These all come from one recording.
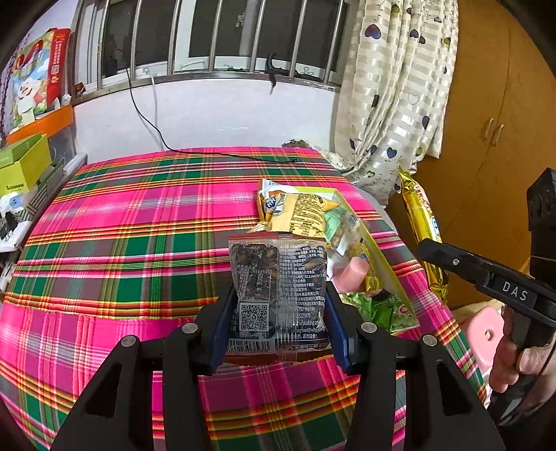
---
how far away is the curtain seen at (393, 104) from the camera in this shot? 61.0 centimetres
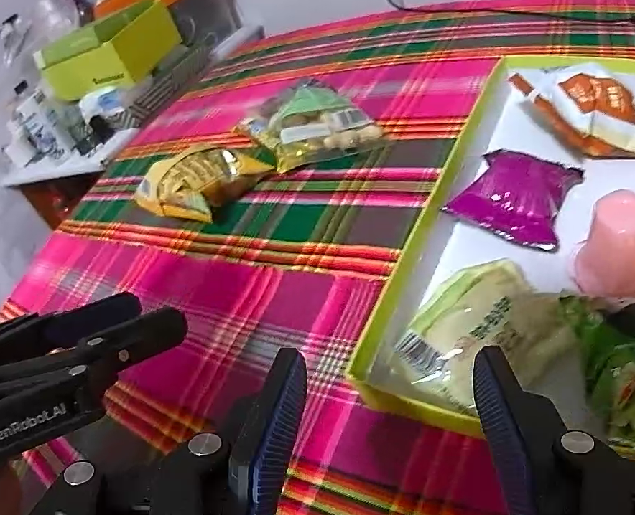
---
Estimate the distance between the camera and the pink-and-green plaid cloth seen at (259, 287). 27.9 centimetres
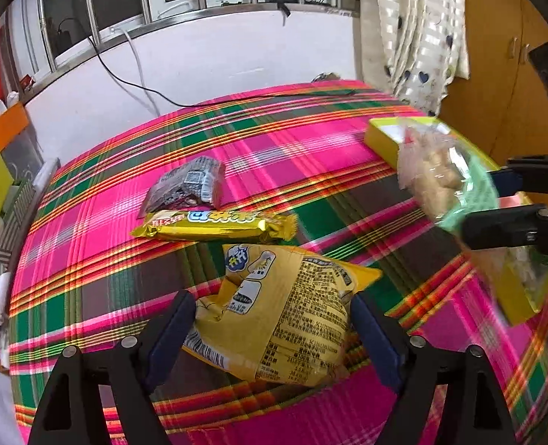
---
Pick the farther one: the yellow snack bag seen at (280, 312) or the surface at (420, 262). the surface at (420, 262)
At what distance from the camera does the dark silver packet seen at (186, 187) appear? 19.0 centimetres
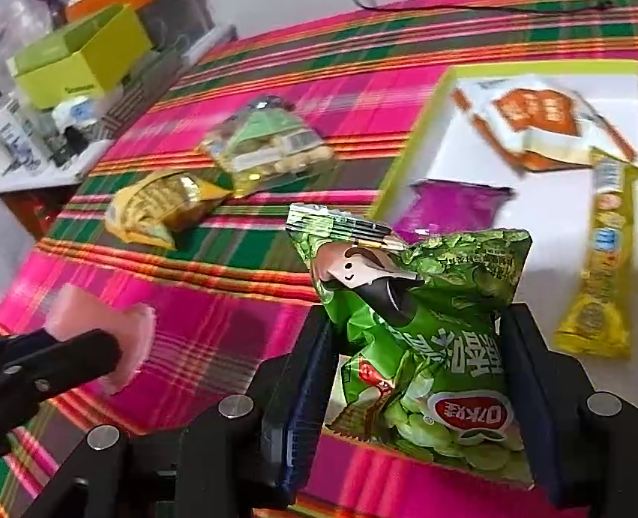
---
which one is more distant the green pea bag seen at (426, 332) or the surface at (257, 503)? the green pea bag seen at (426, 332)
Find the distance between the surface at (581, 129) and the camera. 23.0 centimetres
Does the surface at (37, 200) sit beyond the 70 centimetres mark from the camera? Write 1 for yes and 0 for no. 1
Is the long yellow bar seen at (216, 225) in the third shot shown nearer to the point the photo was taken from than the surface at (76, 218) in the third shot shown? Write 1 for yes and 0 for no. 1
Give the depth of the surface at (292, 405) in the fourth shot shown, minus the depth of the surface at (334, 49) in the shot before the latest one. -48.3 centimetres
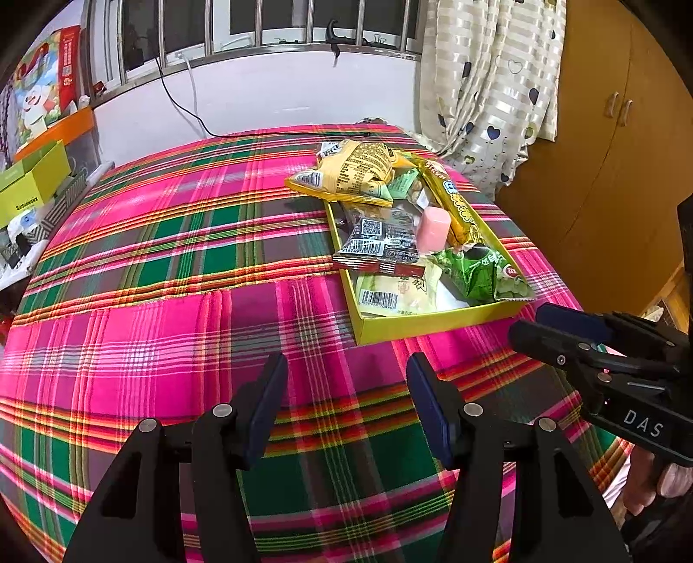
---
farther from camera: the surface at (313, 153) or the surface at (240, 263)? the surface at (313, 153)
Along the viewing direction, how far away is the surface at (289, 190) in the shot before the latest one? 36.5 centimetres
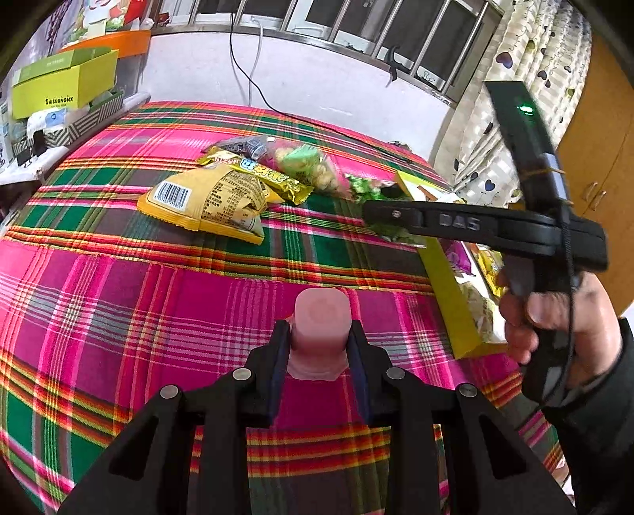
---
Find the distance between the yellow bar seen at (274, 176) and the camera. 24.0 centimetres
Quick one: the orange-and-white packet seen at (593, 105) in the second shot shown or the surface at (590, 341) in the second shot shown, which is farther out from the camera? the orange-and-white packet seen at (593, 105) in the second shot shown
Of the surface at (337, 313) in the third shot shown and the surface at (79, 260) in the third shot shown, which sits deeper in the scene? the surface at (79, 260) in the third shot shown
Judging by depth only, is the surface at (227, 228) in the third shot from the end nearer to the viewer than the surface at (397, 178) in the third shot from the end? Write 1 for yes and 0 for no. 0
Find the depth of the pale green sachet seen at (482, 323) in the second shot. 17.2 centimetres
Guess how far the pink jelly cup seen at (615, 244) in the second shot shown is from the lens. 15.2 centimetres
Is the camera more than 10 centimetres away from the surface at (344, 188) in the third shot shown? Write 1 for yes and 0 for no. 1
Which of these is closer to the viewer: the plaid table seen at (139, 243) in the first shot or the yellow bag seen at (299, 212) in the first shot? the yellow bag
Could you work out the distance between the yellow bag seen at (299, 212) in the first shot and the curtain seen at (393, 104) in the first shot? 72.9 centimetres
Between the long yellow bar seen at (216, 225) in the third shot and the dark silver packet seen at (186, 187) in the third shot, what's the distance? 5.3 centimetres
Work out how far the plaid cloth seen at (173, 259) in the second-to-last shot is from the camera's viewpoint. 22.9 centimetres
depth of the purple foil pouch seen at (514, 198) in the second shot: 20.1 centimetres
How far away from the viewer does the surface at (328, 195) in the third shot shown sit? 21.1 centimetres
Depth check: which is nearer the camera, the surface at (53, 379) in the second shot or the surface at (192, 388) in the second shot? the surface at (53, 379) in the second shot
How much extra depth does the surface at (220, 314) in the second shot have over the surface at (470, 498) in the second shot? 12.9 centimetres
